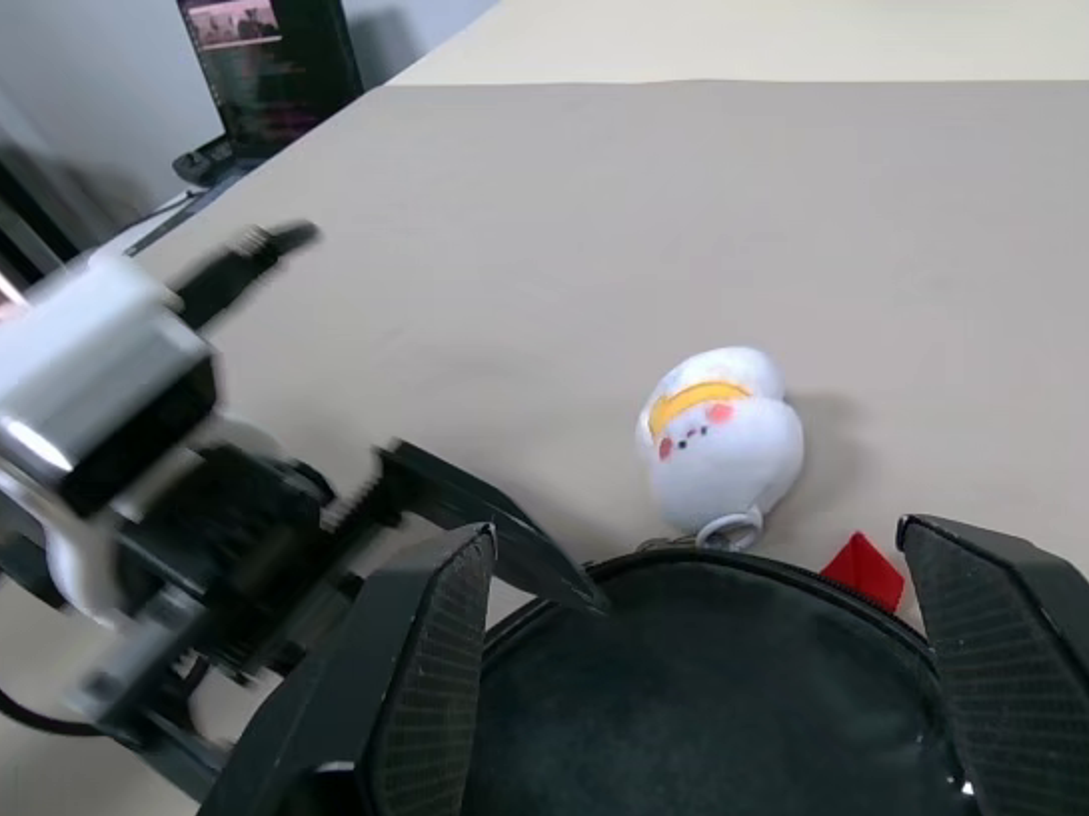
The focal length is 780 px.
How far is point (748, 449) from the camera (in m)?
0.25
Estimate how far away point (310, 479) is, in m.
0.20
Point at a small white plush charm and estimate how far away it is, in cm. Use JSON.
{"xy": [720, 435], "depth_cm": 25.5}
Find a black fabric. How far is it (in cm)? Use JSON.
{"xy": [716, 769], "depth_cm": 20.1}
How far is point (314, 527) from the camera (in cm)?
18.9
